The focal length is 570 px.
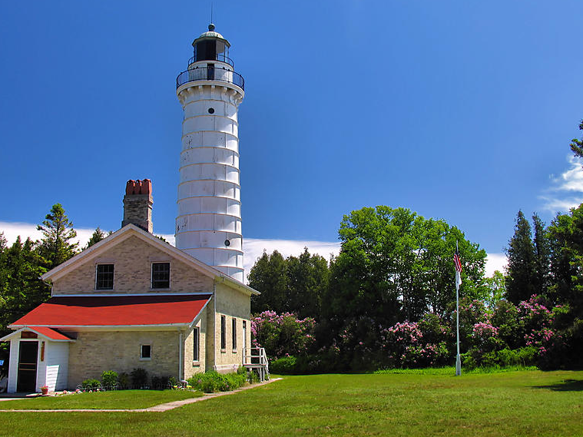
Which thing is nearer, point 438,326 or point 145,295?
point 145,295

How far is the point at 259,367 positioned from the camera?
26.2 meters

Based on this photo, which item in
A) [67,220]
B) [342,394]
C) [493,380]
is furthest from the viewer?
[67,220]

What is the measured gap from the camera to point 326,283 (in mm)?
45624

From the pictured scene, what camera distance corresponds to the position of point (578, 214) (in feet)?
90.6

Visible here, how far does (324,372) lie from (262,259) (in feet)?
77.6

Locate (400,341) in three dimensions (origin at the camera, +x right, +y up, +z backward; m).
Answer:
(6.65, -7.50, -35.14)

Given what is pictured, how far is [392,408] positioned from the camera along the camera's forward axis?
42.6 feet

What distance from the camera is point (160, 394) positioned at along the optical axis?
56.9 ft

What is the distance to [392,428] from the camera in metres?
9.98

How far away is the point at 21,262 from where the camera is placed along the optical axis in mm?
40530

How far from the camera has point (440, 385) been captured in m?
20.0

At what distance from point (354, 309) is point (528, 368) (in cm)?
1245

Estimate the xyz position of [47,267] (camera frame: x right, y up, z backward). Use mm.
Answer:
(-14763, -2971, -34303)

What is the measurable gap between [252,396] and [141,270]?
8.21m

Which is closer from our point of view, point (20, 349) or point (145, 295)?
point (20, 349)

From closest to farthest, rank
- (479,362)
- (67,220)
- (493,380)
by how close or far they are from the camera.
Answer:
(493,380)
(479,362)
(67,220)

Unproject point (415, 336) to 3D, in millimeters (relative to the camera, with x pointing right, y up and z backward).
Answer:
(7418, -7053, -34589)

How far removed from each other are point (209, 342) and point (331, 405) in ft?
31.4

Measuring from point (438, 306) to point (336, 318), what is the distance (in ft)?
22.7

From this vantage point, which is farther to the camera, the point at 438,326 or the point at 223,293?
the point at 438,326

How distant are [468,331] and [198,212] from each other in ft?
56.4

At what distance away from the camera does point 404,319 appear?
1509 inches
